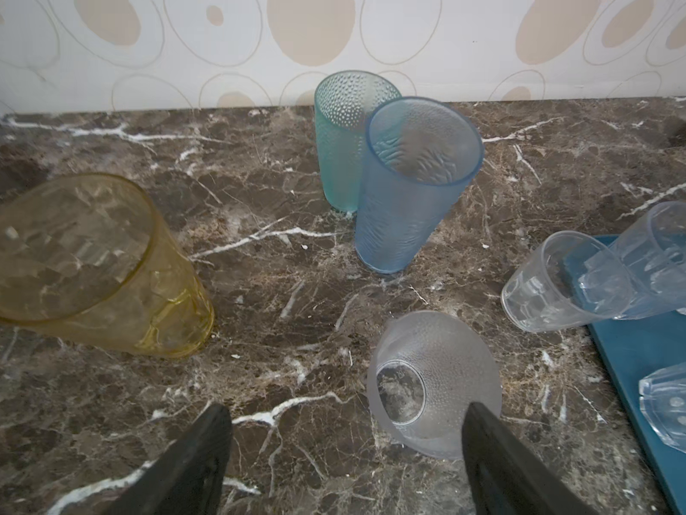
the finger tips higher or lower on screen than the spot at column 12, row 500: Higher.
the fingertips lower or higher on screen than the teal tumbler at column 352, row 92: Lower.
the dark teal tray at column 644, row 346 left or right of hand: Right.
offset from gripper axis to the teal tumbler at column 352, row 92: 1 cm to the right / 9 cm up.
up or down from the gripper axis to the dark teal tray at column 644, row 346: Down.
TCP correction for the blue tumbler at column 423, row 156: 6 cm to the right / 5 cm up.
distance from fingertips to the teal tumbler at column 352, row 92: 26 cm.
